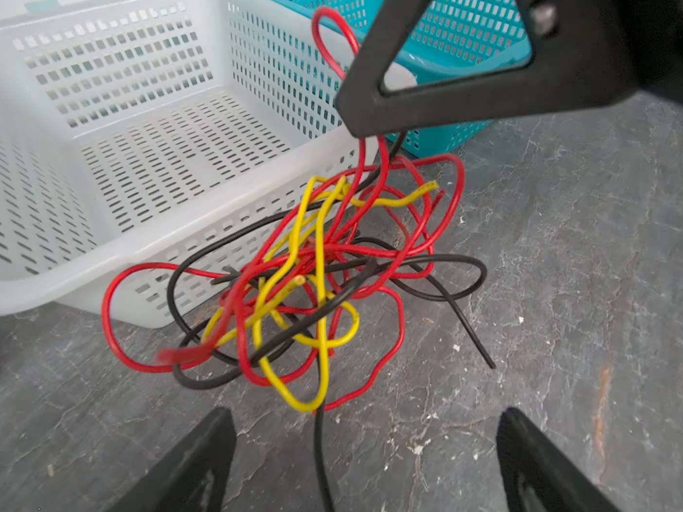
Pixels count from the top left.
Pixel (119, 6) or the table at (648, 263), which one's closer?
Answer:
table at (648, 263)
The table at (648, 263) from pixel (88, 508), distance? [cm] A rough figure will do. Digits only.
Answer:
40
What's the camera depth reading for pixel (100, 85)? [cm] A rough figure will do. Digits only.
Answer:
36
Could you figure out which of pixel (88, 508) and pixel (112, 370) is farther away?
Answer:
pixel (112, 370)
What's the z-distance of pixel (0, 470) from the camera? [cm] A rough figure will do. Digits only.
Answer:
19
